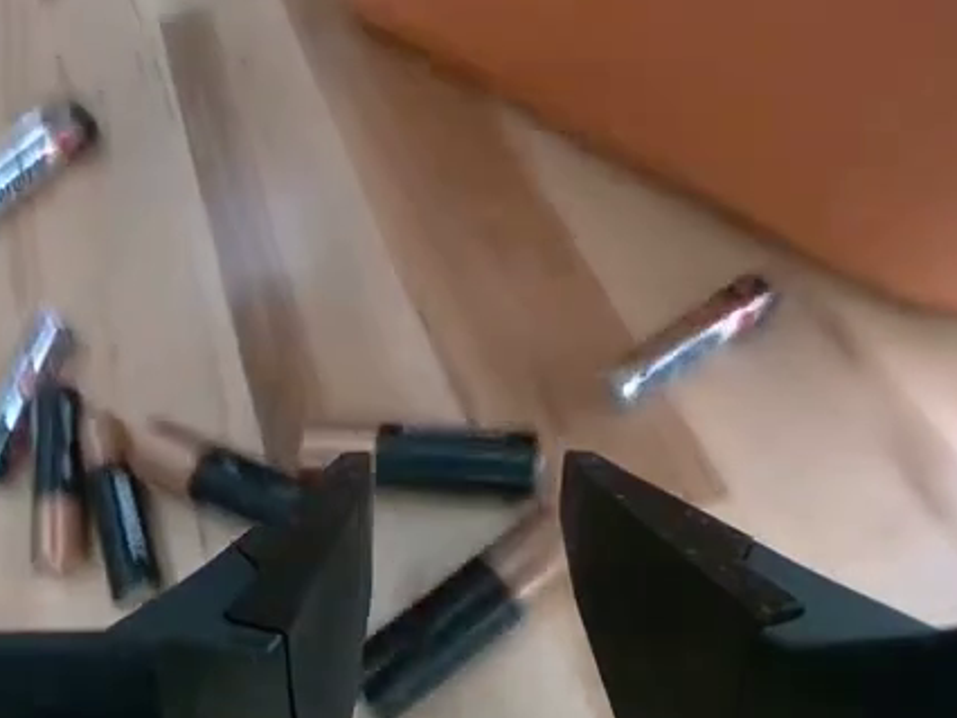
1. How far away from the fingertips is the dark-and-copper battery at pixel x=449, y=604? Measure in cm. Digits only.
3.5
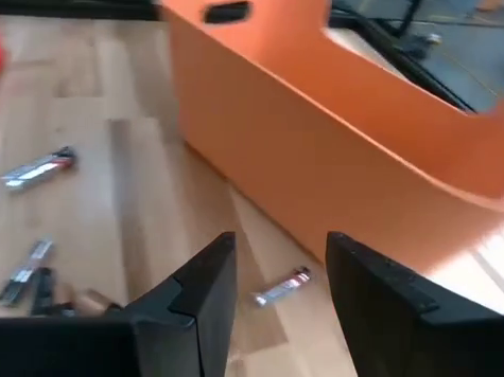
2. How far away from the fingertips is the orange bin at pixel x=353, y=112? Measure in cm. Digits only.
27.2
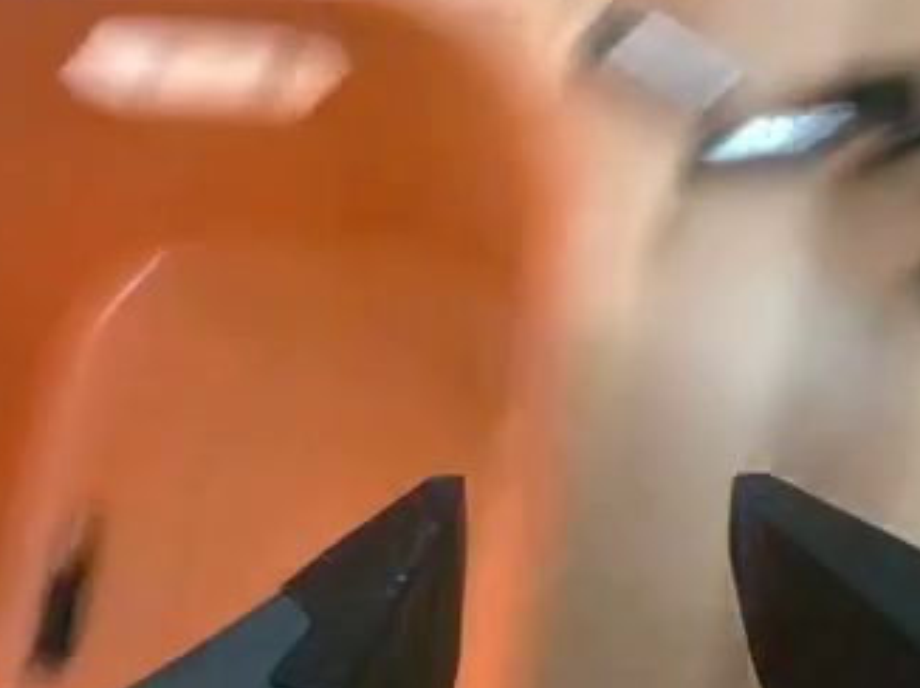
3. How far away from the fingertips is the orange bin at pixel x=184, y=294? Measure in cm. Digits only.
22.4
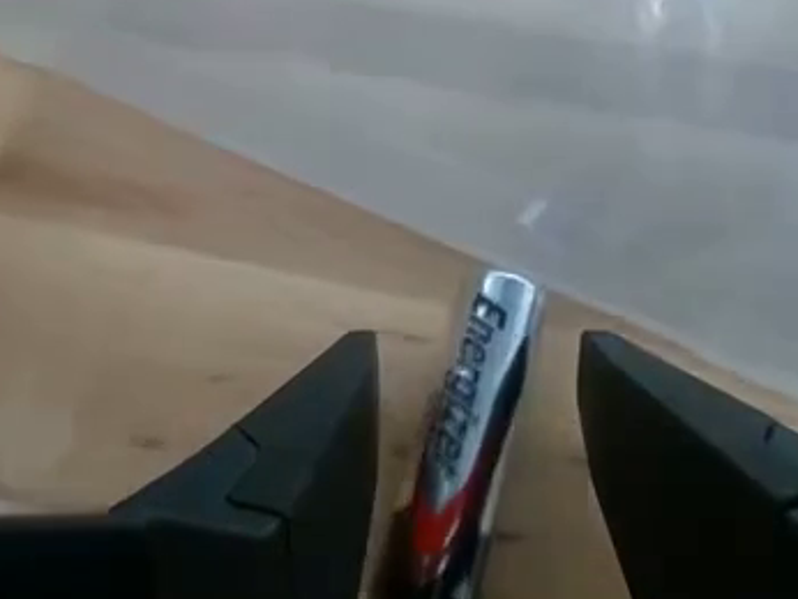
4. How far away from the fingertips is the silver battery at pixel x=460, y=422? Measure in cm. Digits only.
1.0
